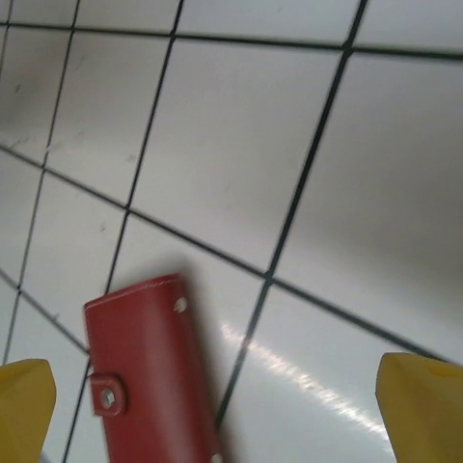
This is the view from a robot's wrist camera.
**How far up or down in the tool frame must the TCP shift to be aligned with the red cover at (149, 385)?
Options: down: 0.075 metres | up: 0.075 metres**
down: 0.075 metres

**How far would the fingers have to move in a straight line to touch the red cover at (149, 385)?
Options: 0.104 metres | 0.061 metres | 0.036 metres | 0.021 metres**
0.104 metres

